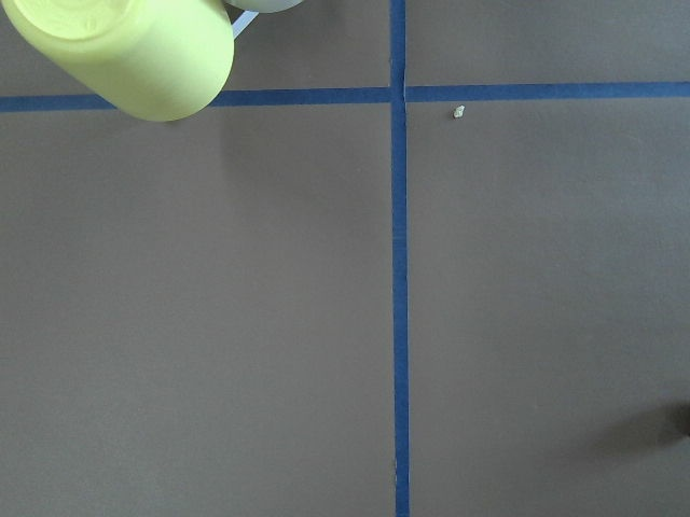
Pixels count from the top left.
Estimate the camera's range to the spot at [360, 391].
Approximately 346 millimeters
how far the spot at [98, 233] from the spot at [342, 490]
Approximately 244 millimeters
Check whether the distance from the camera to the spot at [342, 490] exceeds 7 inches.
Yes
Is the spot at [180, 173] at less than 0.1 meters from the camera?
No
